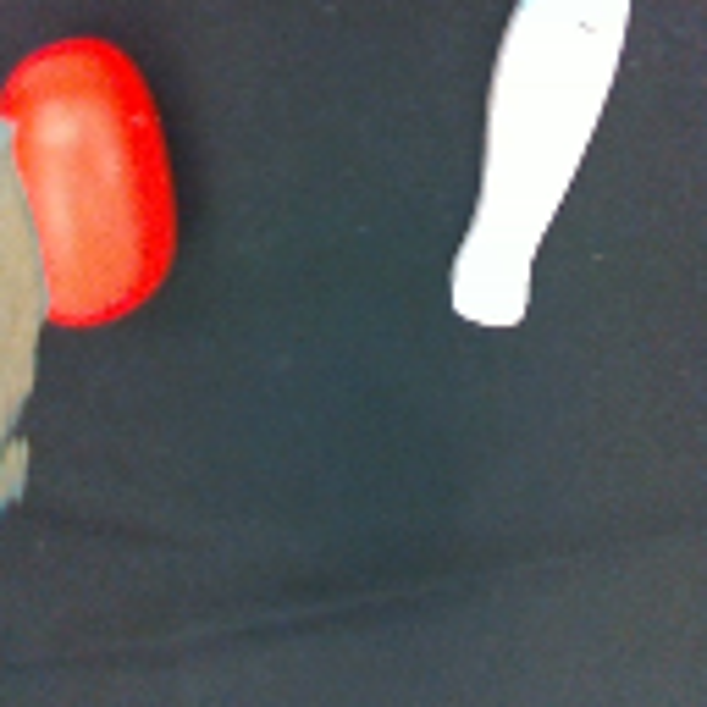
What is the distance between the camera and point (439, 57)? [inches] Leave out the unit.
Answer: 8.5
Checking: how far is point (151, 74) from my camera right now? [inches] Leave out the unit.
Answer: 8.6
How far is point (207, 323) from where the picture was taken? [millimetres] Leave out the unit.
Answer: 249
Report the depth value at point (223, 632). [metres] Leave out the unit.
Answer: 0.302
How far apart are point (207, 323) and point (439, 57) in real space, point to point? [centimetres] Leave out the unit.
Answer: 10.7
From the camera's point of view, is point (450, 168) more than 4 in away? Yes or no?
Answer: yes
